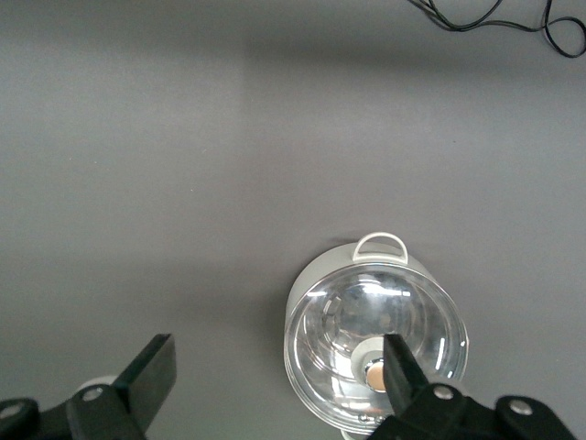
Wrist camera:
| depth at the point at [151, 346] (mm) | 138 |
| the point at [176, 75] observed depth (mm) | 549 |
| camera-to-point at [222, 250] distance (mm) | 587 |
